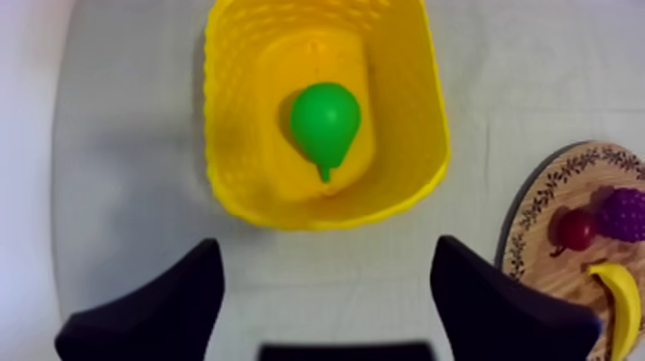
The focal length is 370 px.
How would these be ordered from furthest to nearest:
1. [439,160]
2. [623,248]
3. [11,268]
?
[623,248]
[11,268]
[439,160]

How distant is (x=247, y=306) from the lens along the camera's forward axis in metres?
0.38

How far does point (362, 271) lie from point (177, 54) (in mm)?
323

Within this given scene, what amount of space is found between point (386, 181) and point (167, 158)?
0.780 ft

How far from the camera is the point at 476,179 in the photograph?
396 mm

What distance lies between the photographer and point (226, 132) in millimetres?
306

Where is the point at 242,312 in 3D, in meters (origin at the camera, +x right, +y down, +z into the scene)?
(-0.087, 0.142, 0.383)

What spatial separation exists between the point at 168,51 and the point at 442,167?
0.33 meters

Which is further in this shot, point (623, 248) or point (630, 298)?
point (623, 248)

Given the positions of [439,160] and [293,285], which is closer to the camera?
[439,160]

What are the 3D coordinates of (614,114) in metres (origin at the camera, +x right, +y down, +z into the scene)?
(0.413, -0.096, 0.396)

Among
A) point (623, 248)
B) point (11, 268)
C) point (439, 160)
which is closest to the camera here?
point (439, 160)

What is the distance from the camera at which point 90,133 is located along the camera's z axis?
0.39 m

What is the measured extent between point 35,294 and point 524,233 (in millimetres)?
611

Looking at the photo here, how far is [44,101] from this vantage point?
1.267 feet

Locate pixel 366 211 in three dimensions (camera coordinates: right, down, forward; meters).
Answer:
(0.033, 0.022, 0.277)

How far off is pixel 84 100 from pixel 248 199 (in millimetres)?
287

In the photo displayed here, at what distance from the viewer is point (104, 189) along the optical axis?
0.39m

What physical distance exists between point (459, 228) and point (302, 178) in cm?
18.1

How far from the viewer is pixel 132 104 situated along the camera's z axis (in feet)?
1.28

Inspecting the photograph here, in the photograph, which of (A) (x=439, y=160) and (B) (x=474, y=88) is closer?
(A) (x=439, y=160)

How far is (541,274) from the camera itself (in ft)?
1.25

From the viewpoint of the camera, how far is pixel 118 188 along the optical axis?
38.6 cm
